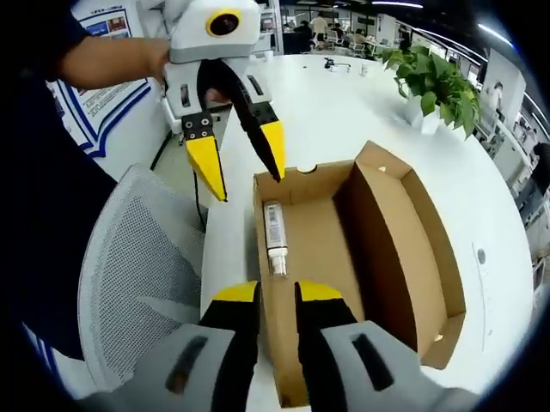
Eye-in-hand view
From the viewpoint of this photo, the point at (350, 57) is 105.9 cm away.
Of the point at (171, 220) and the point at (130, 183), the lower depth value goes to the point at (130, 183).
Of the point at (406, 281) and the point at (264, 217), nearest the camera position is the point at (406, 281).
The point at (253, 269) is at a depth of 26.5 cm.
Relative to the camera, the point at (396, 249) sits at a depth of 16.9 cm.
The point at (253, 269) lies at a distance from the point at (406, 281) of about 21.3 cm.
